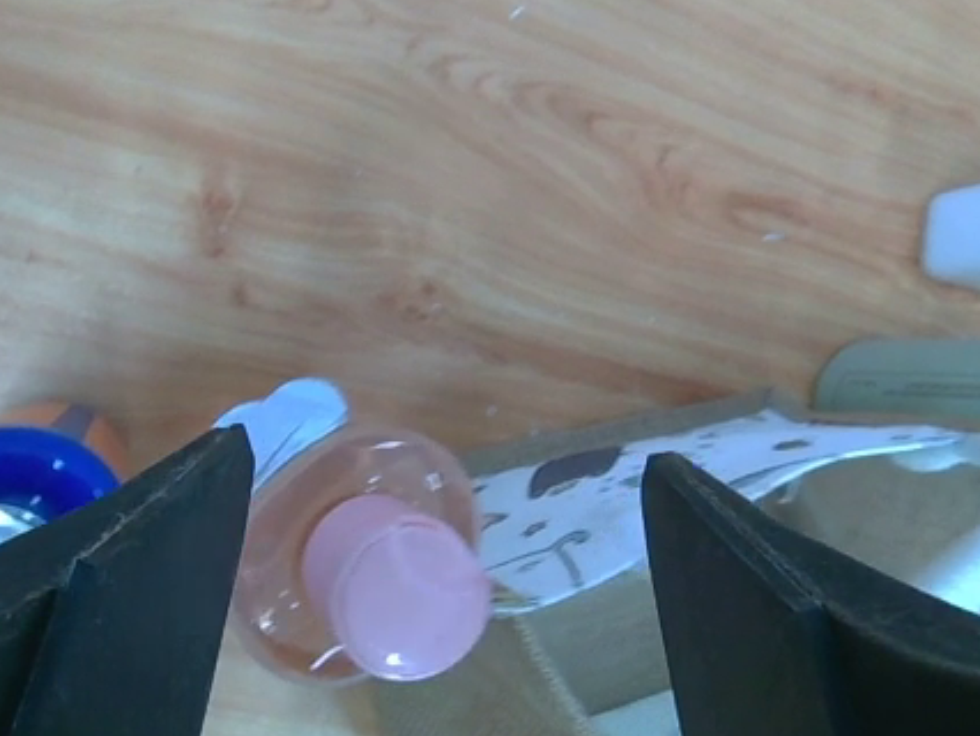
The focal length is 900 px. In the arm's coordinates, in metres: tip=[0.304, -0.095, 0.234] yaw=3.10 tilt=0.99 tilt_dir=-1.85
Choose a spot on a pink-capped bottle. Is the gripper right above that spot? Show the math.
Pink-capped bottle: at (387, 585)
Going straight down, the gripper lands at: (366, 448)
Error right in the picture ~ -0.004 m
Error up in the picture ~ -0.023 m
Picture right, in the arm's axes = (cos(yaw), sin(yaw)) = (cos(3.10), sin(3.10)) = (-0.999, 0.042)
Picture up, in the arm's axes = (-sin(yaw), cos(yaw)) = (-0.042, -0.999)
Move = error right * picture right + error up * picture up = -0.004 * (-0.999, 0.042) + (-0.023) * (-0.042, -0.999) = (0.005, 0.023) m
New position = tip + move = (0.304, -0.095) + (0.005, 0.023) = (0.309, -0.072) m
Distance to move = sqrt(0.005**2 + 0.023**2) = 0.024 m
Lined up (within 0.02 m)? 0.024 >= 0.02, so no
